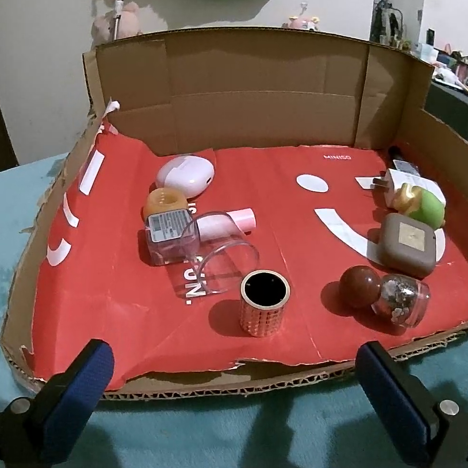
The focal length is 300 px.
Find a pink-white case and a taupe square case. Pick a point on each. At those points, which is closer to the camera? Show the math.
Pink-white case: at (184, 176), depth ≈ 23.7 cm
Taupe square case: at (407, 243), depth ≈ 18.9 cm
Compare the depths: 18.9 < 23.7
Closer: taupe square case
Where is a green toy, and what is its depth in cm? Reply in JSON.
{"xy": [424, 205], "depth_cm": 19.8}
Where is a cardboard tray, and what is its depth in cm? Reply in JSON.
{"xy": [274, 384], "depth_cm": 10.9}
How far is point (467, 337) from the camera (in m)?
0.158
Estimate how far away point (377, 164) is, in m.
0.308
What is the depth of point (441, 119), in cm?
79.3
